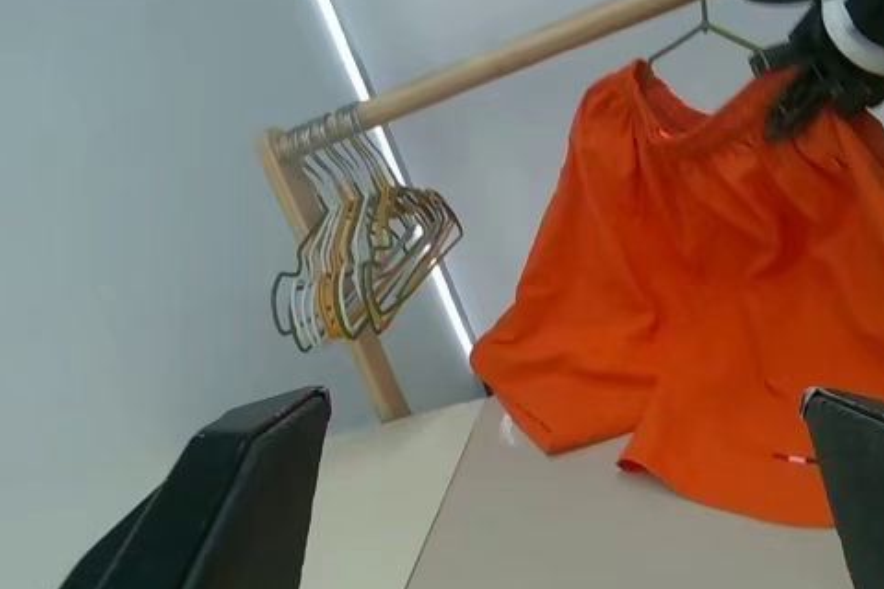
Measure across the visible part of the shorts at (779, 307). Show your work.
Actual size ≈ 28.1 cm
Opposite edges: (696, 501), (864, 112)
Size in the image = √((864 - 696)² + (501 - 112)²) = 424 px
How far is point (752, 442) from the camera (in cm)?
49.1
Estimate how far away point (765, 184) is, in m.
0.55
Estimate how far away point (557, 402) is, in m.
0.65
